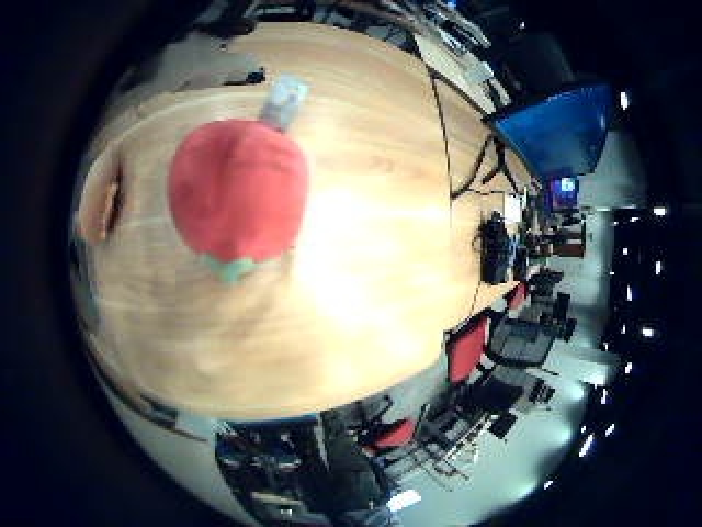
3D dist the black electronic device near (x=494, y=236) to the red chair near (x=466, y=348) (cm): 91.2
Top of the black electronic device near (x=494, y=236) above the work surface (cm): 1.7
